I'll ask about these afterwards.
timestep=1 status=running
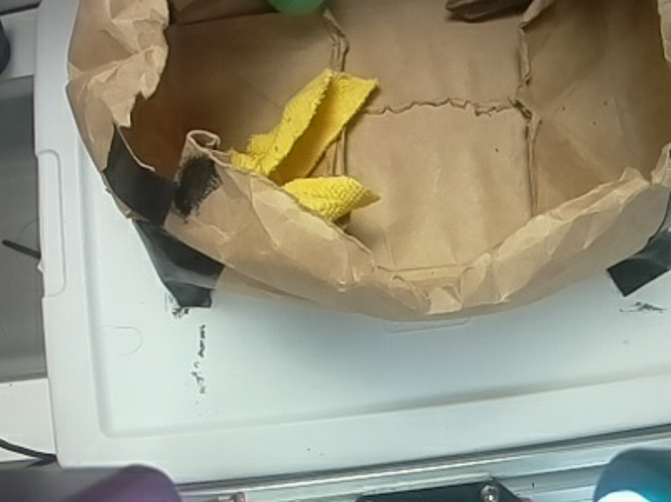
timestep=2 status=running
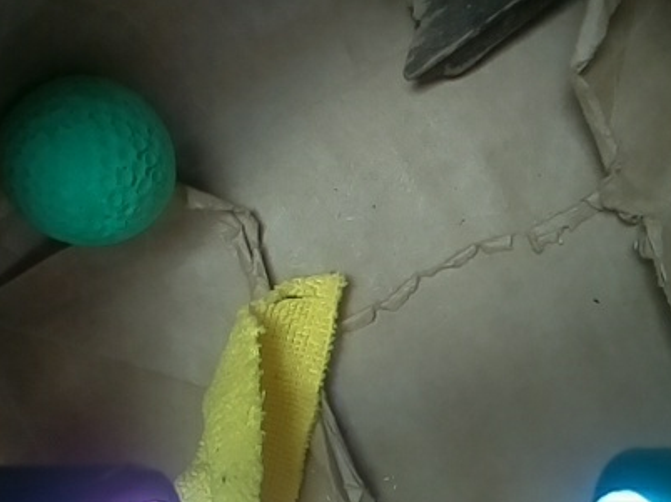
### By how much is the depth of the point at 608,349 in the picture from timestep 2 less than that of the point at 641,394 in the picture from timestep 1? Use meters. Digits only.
0.121

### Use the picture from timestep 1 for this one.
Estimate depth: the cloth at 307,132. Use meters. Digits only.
0.291

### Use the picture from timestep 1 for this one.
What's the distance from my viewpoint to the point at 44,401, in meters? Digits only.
0.307

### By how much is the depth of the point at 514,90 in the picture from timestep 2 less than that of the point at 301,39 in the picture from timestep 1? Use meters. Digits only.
0.160

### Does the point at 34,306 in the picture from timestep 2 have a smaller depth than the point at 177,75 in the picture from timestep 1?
Yes

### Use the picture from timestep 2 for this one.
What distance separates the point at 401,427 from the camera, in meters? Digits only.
0.157

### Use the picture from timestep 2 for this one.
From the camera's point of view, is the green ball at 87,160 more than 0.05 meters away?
Yes

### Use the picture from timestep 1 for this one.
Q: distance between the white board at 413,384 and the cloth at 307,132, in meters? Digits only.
0.141

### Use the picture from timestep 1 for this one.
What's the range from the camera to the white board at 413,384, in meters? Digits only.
0.282

